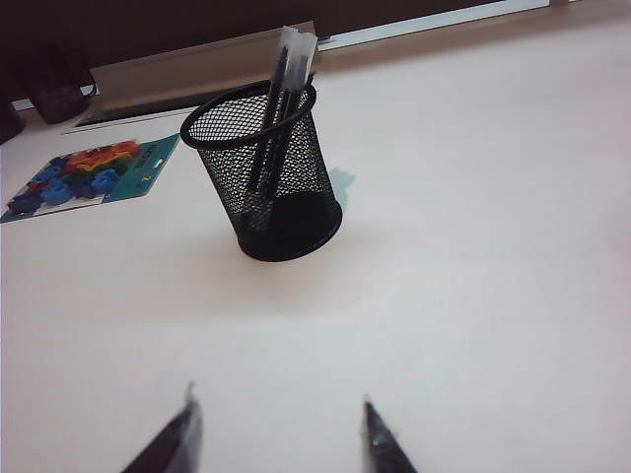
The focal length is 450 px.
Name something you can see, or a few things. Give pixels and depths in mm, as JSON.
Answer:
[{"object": "toy card", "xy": [84, 177], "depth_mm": 485}]

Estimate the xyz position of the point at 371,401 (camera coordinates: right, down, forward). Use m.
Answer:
(0.024, 0.081, 0.219)

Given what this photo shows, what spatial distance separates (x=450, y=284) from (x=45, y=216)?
16.29 inches

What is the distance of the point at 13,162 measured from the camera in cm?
61.9

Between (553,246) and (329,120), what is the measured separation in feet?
0.927

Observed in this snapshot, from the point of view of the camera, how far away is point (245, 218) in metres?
0.303

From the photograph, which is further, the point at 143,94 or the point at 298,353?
the point at 143,94

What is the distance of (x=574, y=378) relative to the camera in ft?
0.668

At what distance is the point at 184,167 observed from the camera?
0.478m

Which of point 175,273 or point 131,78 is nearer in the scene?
point 175,273

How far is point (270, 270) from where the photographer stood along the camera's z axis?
313mm

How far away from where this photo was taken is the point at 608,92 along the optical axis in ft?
1.281

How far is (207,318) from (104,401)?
0.073m

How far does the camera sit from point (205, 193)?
0.422 metres

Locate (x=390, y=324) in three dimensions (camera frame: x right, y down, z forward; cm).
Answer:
(3.9, 5.0, 25.2)

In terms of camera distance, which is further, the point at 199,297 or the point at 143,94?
the point at 143,94

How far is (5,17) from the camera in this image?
69.4cm

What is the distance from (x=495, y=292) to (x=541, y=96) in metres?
0.251
